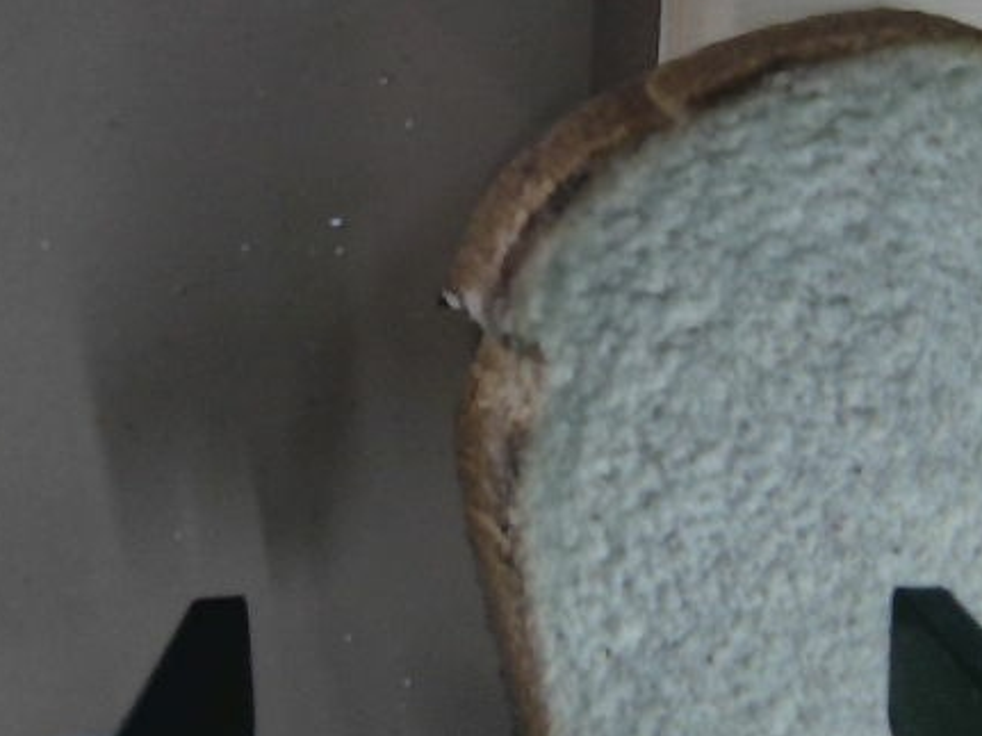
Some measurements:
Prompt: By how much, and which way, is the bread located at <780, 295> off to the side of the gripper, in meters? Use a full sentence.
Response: Laterally, the bread located at <780, 295> lies away from the gripper tips by 0.030 meters right.

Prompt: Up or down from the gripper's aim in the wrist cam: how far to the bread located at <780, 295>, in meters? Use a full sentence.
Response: The tool-frame vertical offset from the gripper line to the bread located at <780, 295> comes out to 0.050 meters up.

